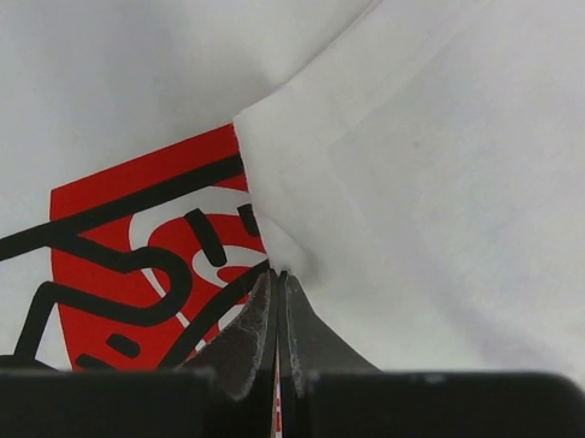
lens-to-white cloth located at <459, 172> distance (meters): 0.175
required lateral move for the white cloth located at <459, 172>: right
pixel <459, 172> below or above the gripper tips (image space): above
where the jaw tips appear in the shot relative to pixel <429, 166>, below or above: below
